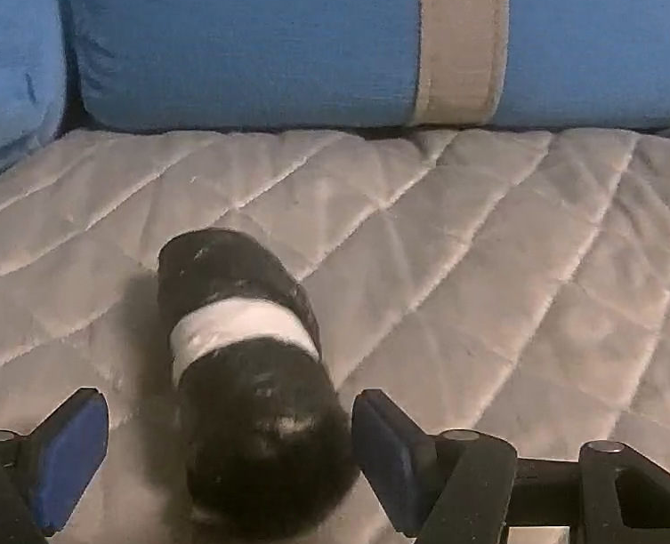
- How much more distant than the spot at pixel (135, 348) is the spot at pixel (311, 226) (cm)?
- 5.9 cm
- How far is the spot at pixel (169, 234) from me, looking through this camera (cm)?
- 26.0 cm
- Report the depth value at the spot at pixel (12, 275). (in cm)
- 23.7 cm
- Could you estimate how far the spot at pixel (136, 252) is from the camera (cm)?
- 25.0 cm
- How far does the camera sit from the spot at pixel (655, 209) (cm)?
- 28.5 cm
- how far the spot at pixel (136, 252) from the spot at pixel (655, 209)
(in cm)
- 23.3 cm
